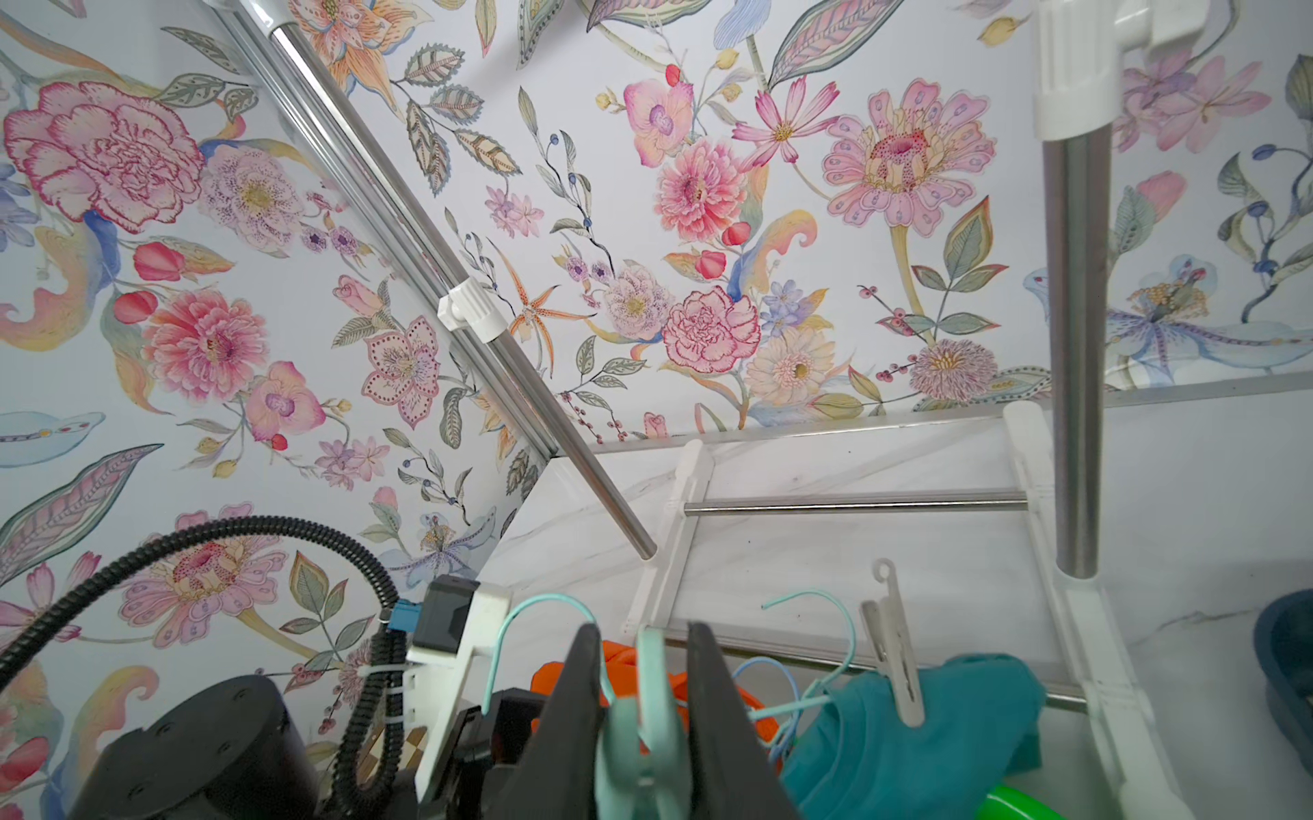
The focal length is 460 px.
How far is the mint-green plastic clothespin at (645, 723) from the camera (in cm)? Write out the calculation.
Actual size ≈ 1.3 cm
Edge pixels: (604, 723), (682, 723)
Size in the image = 682 − 604 = 78 px
Distance = focal length × actual size / size in the image = 460 × 1.3 / 78 = 7.7 cm
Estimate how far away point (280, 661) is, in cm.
61.4
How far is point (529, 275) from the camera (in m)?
0.742
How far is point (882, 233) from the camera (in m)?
0.517
